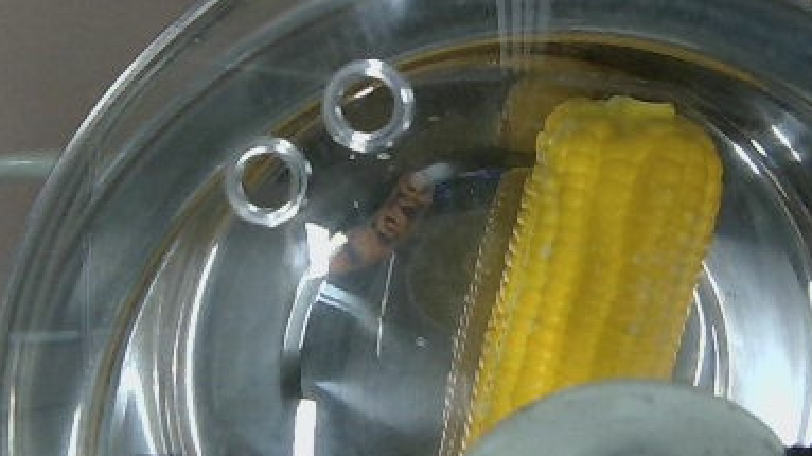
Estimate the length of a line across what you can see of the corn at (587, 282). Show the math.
Physical size ≈ 4.7 cm
Edges: (508, 260), (688, 310)
Apparent size = √((688 - 508)² + (310 - 260)²) = 187 px
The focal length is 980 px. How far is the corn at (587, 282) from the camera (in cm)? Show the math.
Depth = focal length × physical size / apparent size = 980 × 4.7 / 187 = 24.6 cm
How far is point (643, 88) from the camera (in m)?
0.245
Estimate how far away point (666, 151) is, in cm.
24.2
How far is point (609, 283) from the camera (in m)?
0.243
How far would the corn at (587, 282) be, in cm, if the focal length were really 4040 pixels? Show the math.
Depth = focal length × physical size / apparent size = 4040 × 4.7 / 187 = 101.5 cm
